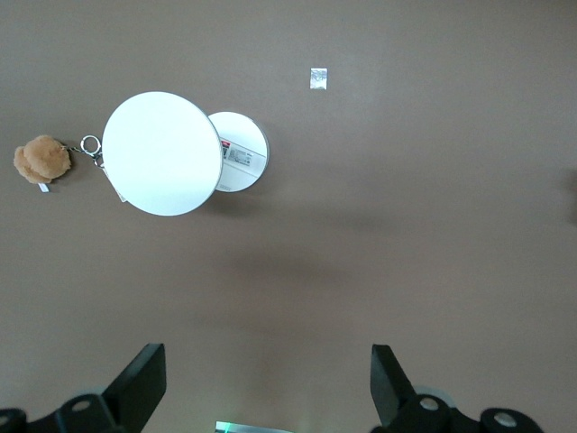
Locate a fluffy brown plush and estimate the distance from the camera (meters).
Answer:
[41,160], 0.510 meters

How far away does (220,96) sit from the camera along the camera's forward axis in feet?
1.724

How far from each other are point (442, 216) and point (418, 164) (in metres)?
0.094

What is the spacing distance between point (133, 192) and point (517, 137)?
54.5 centimetres

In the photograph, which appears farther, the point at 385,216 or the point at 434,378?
the point at 434,378

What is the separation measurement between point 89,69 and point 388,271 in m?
0.565

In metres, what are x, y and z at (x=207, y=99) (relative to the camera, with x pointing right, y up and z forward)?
(-0.126, 0.183, 0.527)

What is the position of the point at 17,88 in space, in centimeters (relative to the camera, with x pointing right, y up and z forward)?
(-41.7, 20.1, 52.9)

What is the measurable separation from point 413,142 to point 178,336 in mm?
516

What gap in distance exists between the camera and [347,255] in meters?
0.582

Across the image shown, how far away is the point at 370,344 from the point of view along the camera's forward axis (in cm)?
62.1

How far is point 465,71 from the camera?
0.510 metres

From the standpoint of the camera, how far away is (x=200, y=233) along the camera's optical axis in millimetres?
578

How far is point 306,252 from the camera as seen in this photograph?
0.582 meters

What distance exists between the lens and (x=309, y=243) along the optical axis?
1.897ft

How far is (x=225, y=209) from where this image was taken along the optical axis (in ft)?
1.862

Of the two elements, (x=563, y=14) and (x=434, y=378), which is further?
(x=434, y=378)
